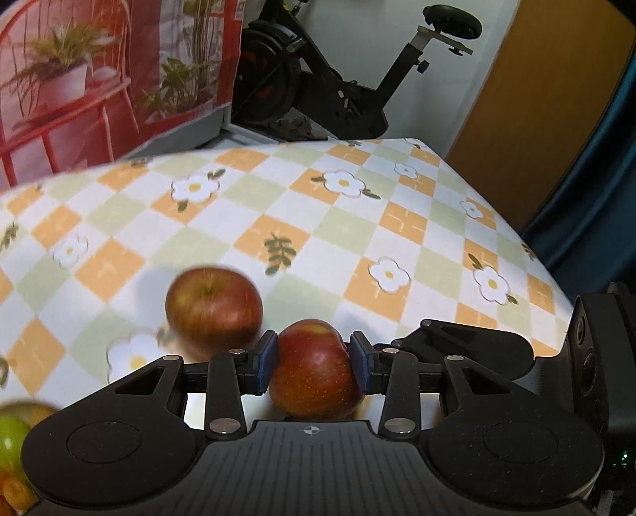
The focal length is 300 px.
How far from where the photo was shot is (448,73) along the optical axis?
95.6cm

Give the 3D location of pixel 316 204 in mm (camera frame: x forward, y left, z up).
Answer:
(325, -4, 71)

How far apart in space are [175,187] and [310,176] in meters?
0.163

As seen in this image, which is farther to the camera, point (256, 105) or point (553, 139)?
point (256, 105)

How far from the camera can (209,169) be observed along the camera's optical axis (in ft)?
1.091

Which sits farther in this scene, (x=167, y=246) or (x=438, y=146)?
(x=438, y=146)

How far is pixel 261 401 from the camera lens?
0.185 metres

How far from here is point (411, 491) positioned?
4.0 cm

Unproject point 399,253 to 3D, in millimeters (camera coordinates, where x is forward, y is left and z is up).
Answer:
(303, -91, 16)

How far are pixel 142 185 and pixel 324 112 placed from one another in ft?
3.263

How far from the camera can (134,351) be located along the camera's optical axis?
0.186 m

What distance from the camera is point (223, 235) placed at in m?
0.272

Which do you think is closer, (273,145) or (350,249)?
(350,249)

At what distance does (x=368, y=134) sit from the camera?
108.5cm

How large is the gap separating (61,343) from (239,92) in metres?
1.290

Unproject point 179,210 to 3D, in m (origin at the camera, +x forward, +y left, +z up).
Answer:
(0.281, 0.137, 0.059)

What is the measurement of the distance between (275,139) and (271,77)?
286 mm

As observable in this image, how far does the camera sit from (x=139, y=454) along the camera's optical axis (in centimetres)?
4.5

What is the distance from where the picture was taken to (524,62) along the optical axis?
0.432m

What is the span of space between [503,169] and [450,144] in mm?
603

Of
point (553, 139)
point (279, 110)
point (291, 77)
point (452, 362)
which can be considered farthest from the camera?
point (279, 110)

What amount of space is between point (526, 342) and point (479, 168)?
698 mm

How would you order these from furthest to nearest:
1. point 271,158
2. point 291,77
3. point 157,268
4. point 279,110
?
1. point 279,110
2. point 291,77
3. point 271,158
4. point 157,268
